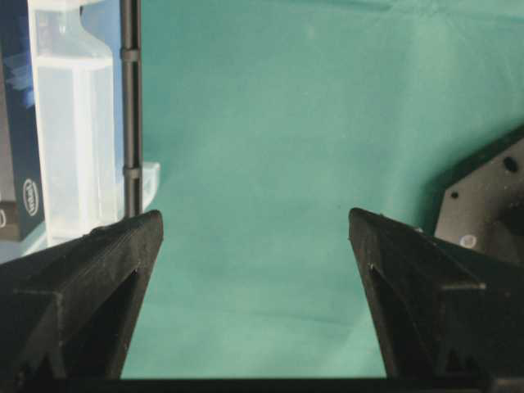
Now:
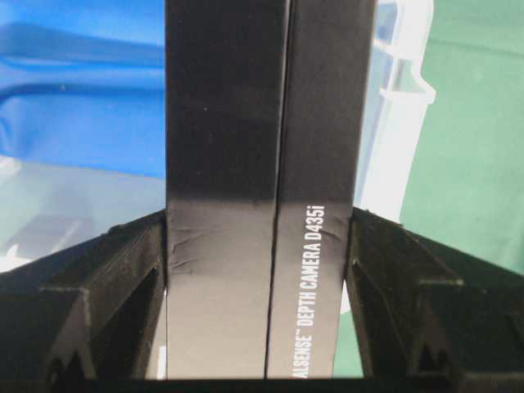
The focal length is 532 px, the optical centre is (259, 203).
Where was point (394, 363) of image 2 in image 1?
on the gripper
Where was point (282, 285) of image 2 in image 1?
out of view
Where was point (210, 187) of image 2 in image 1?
out of view
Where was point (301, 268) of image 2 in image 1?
out of view
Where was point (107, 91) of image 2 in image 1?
out of view
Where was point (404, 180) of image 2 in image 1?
[105, 175]
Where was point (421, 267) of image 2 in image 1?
on the gripper
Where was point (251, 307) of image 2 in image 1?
out of view
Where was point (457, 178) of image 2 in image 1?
[307, 158]
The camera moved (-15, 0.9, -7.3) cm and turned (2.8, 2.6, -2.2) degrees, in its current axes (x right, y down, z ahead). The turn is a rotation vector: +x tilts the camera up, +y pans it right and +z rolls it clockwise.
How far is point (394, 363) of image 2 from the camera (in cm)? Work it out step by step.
In image 1: it moves with the camera, so can't triangulate
Depth by eye: about 11.6 cm
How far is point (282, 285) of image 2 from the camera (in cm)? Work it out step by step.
In image 1: out of view, so can't triangulate
Depth by eye: about 14.7 cm
